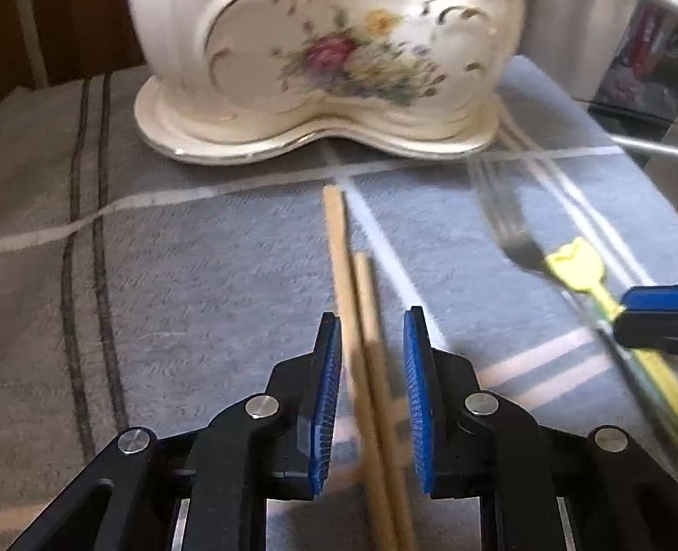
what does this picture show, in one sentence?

A robot gripper reaching around a pair of wooden sticks on a striped cloth, with a flowered ceramic piece behind and a fork to the right.

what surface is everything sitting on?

a grey striped tablecloth

20 inches — is point (197, 229) closer than that to the camera? Yes or no?

Yes.

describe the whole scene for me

A black gripper with blue pads on its fingers is open around two thin wooden sticks that look like chopsticks. They lie on a grey cloth with light and dark stripes, with a fork and a yellow-handled item off to the right. Behind them is the lower part of a cream ceramic piece with a floral design.

The cream ceramic utensil holder at pixel (306, 5) is how far from the camera?

Estimated at 4.8 inches.

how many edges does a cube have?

12

What's the range from the camera to point (595, 404)?

It's about 5.7 inches away.

More than 2.5 inches between the camera and point (482, 364)? Yes or no?

Yes.

